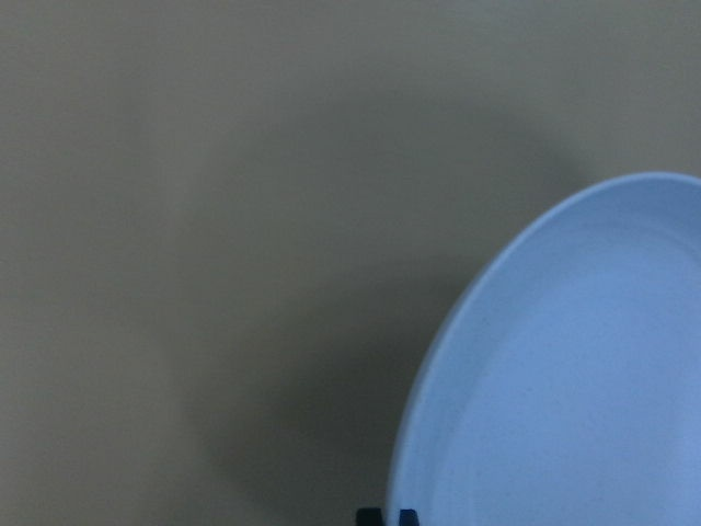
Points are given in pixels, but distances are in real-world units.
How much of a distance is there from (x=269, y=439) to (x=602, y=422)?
13.9 centimetres

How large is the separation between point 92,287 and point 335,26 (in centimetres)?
14.9

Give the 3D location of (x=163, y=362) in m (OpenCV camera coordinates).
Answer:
(-0.078, 0.040, 0.212)

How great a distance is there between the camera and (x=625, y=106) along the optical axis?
0.269m

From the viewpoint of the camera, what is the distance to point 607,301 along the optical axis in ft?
0.661

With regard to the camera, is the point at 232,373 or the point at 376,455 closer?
the point at 232,373

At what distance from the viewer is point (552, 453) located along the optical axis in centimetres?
19.5

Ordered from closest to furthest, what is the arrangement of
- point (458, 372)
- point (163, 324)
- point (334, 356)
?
point (458, 372)
point (163, 324)
point (334, 356)

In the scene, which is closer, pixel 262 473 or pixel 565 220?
pixel 565 220

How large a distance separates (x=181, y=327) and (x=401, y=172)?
119 mm

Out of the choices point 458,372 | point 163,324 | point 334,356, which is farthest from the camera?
point 334,356

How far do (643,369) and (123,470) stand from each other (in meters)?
0.217

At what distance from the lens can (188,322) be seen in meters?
0.214

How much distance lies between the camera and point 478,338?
18.6 centimetres

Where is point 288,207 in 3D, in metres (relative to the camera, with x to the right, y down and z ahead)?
(-0.027, -0.025, 0.222)

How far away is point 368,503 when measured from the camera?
0.240 metres

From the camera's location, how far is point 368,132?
9.02 inches

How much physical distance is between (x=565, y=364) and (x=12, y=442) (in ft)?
0.713

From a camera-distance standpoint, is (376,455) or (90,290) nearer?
(90,290)

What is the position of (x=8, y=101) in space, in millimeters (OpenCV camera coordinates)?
(-128, -61, 189)

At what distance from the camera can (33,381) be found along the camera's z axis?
0.199 meters

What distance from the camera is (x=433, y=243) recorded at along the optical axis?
24.3 centimetres

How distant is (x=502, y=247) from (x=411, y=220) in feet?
0.167
